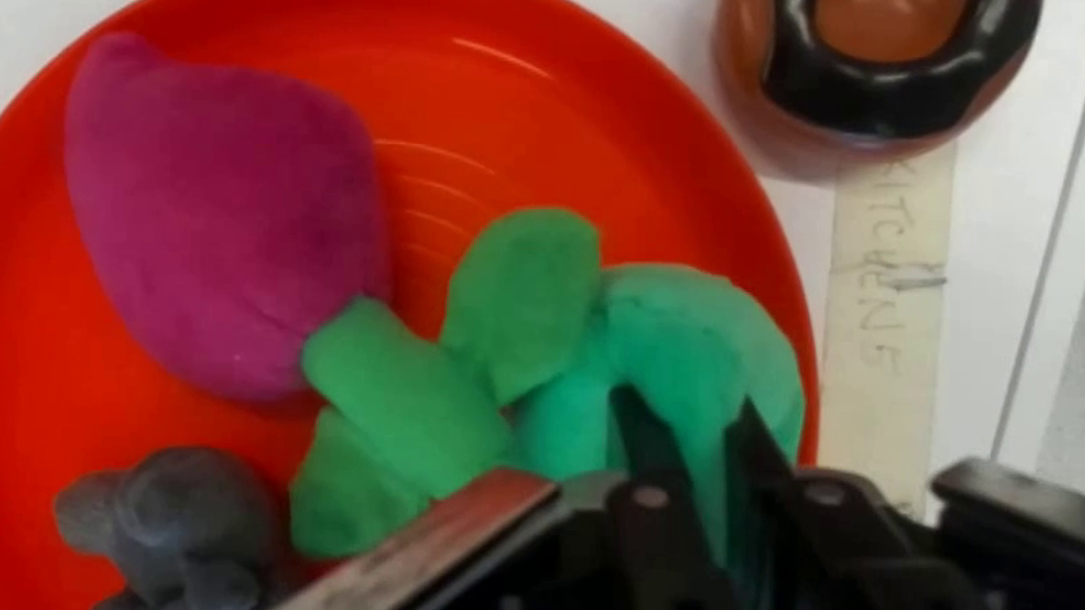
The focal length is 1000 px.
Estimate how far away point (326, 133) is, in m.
0.18
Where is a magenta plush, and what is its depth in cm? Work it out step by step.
Pixel: (222, 162)
Edges: (68, 184), (390, 274)
Apparent size = sqrt((390 - 68)^2 + (274 - 184)^2) = 334 px
True size: about 6.4 cm
Distance = focal length * true size / apparent size = 1000 * 6.4 / 334 = 19.2 cm
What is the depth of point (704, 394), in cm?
15.8
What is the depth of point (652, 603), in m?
0.10
